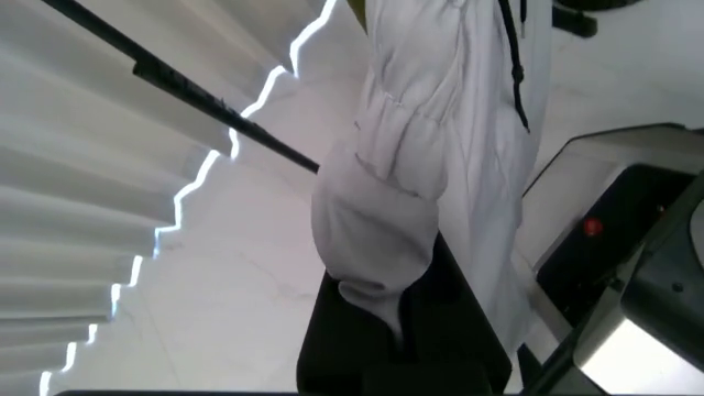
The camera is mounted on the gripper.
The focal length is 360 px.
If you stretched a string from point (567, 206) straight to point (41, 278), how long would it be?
Approximately 1.628 meters.
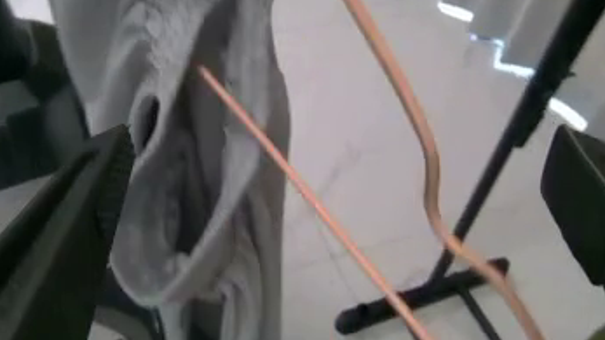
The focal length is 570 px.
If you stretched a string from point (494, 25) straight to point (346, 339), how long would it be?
Approximately 1.119 meters.
